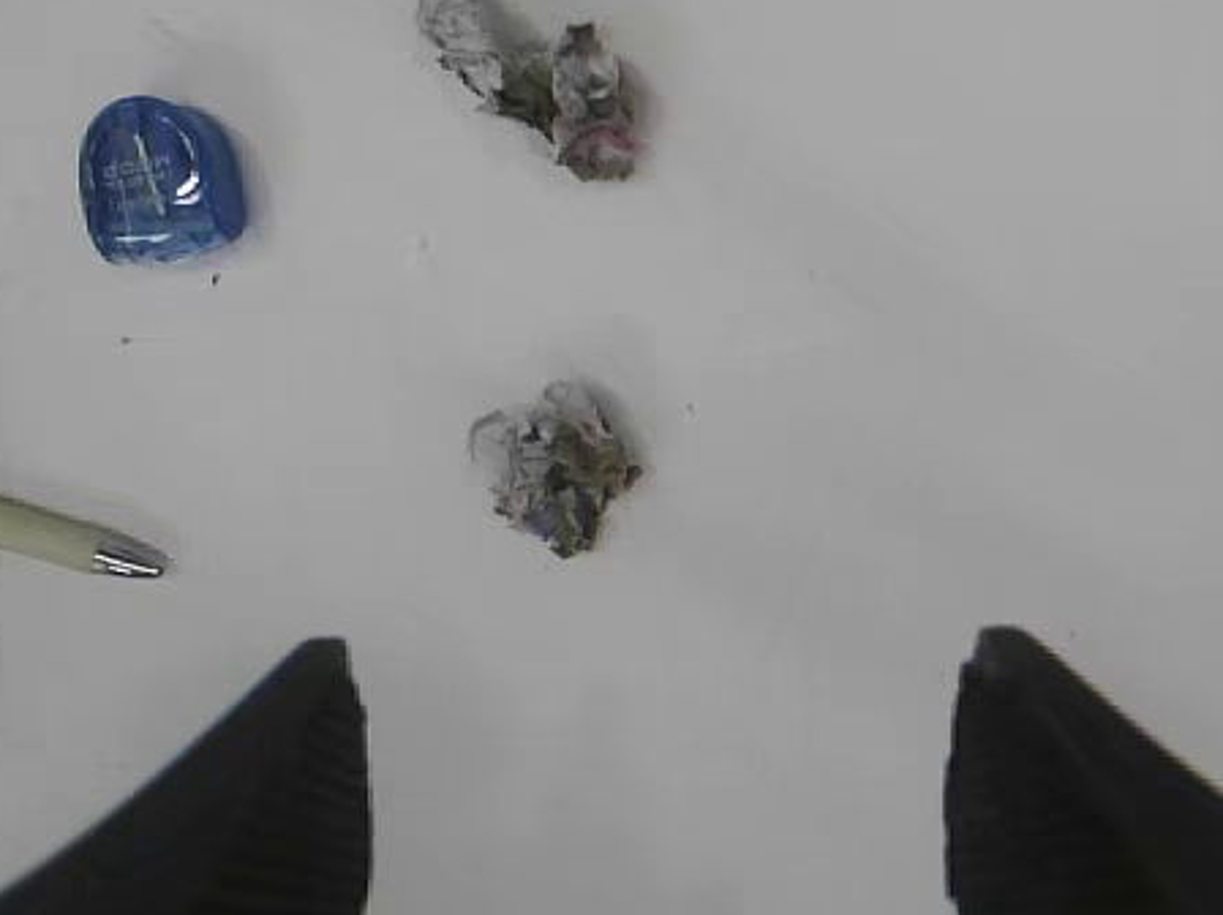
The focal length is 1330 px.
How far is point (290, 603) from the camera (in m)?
0.354
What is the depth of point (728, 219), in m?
0.332
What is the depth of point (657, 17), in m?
0.332
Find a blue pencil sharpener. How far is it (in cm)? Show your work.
Location: (162, 186)
Endpoints: (143, 97), (176, 260)
Apparent size = sqrt((176 - 143)^2 + (260 - 97)^2) = 166 px
Actual size ≈ 4.1 cm
Depth = focal length * actual size / apparent size = 1330 * 4.1 / 166 = 32.8 cm
